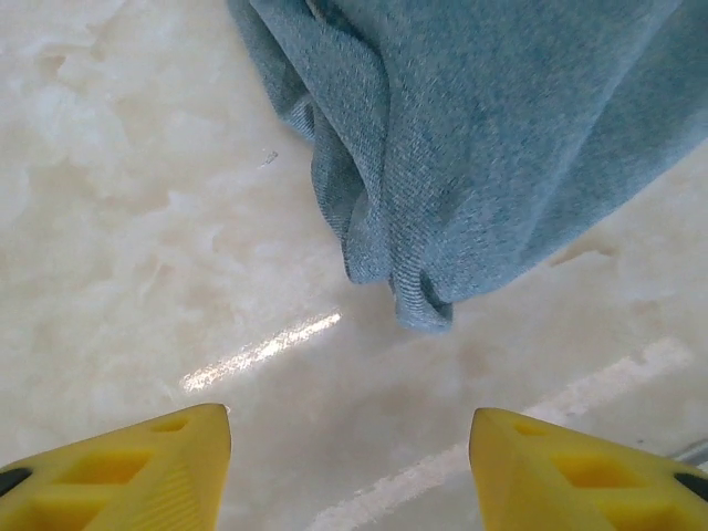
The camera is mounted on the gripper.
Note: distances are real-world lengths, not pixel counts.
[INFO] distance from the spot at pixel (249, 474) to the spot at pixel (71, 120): 168 mm
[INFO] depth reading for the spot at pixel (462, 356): 169 mm
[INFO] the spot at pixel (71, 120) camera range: 188 mm
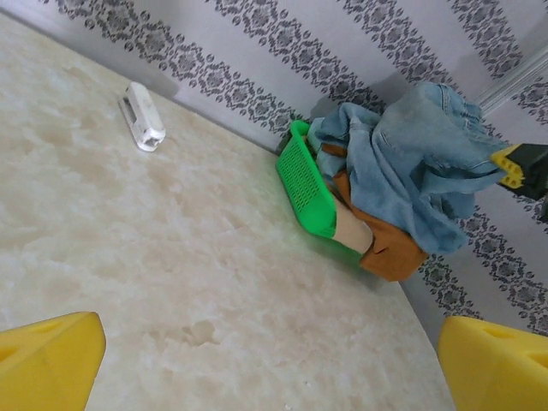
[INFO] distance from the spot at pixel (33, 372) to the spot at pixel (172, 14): 566 mm
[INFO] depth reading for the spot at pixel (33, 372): 68 mm
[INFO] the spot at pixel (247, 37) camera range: 574 mm
